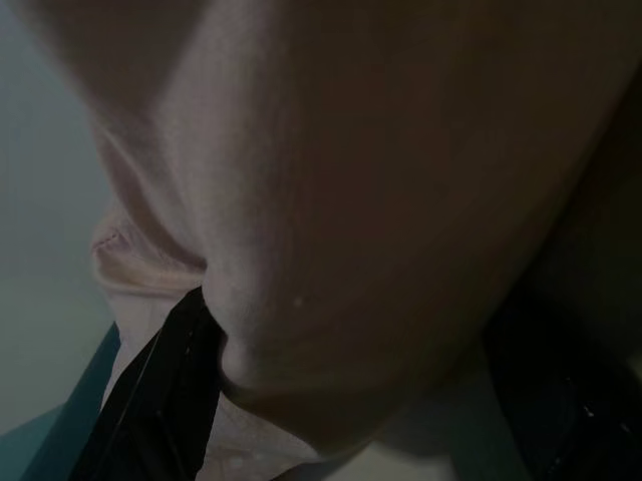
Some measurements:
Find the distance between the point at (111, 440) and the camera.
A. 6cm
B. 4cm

A

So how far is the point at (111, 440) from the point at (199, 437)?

2cm

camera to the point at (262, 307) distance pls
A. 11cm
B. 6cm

B

